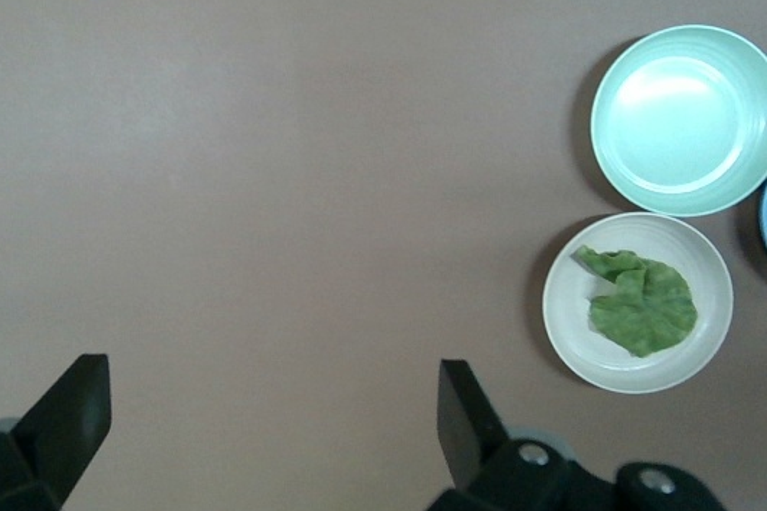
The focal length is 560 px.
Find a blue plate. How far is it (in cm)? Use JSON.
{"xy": [678, 114], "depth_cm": 58.8}
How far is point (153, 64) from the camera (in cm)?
61.9
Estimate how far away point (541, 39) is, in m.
0.597
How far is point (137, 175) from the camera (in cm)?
63.0
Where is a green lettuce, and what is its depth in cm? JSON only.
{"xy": [649, 313], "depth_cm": 59.3}
